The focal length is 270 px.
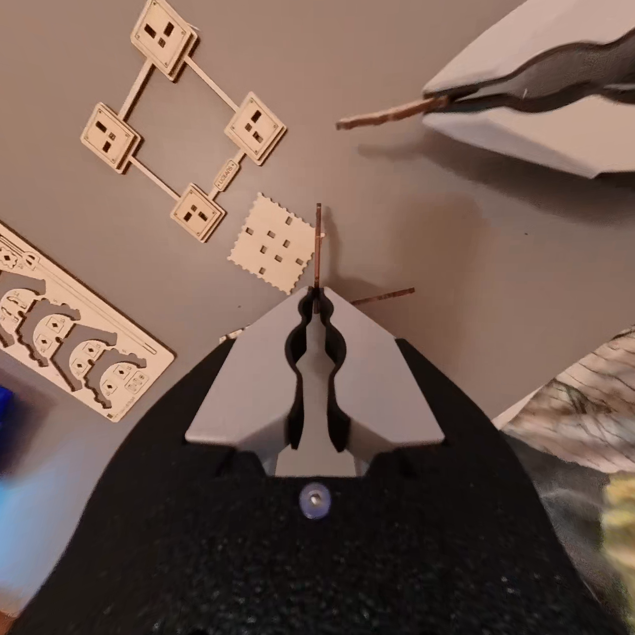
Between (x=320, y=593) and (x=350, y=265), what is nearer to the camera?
(x=320, y=593)

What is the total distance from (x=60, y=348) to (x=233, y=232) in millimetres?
165

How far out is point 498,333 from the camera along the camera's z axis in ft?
0.616

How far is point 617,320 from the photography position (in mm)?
181

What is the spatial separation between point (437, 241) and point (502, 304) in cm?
6.4

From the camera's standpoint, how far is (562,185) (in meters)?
0.154

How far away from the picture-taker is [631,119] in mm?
81

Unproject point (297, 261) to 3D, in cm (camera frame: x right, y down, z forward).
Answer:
(-1.3, -3.7, 17.5)

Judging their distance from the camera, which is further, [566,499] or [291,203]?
[566,499]

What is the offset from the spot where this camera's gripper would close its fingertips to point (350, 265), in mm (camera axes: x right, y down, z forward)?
(22, -20, 22)

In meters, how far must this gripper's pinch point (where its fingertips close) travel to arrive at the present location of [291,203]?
0.058

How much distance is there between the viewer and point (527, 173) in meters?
0.153

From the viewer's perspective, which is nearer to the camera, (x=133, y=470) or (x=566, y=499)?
(x=133, y=470)

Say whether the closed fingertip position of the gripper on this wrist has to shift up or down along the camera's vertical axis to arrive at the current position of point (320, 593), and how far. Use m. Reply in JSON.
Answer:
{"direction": "down", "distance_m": 0.056}

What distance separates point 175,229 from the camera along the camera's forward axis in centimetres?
17.1

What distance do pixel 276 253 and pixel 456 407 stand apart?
135 millimetres

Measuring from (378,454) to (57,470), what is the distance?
13.31 inches

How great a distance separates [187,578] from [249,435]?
0.027 meters

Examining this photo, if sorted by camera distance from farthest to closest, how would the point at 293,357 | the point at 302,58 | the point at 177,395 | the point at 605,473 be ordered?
the point at 605,473
the point at 302,58
the point at 293,357
the point at 177,395

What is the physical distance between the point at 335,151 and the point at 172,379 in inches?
7.82

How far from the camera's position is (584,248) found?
166mm

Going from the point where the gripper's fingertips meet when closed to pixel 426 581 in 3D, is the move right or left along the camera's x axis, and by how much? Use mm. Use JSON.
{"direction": "right", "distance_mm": 17}

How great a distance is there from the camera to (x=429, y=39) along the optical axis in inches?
5.28

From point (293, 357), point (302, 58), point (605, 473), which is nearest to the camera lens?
point (293, 357)

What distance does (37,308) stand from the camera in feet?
0.630

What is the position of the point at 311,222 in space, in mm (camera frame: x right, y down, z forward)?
(-4, -60, 166)

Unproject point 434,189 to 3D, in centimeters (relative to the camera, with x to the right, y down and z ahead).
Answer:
(6.9, -7.6, 15.8)
